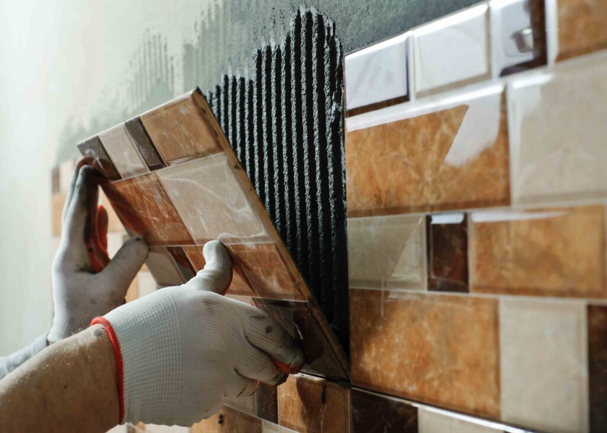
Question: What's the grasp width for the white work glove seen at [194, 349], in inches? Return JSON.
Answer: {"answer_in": 4.2}

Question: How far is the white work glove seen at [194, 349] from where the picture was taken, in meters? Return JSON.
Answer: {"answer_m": 0.613}

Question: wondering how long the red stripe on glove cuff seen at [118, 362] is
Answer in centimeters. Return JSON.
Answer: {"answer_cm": 8.7}

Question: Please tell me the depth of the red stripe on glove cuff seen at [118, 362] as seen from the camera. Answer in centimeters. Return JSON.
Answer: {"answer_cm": 60.0}

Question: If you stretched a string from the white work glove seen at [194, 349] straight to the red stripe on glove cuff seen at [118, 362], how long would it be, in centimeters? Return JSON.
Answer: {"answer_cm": 6.1}

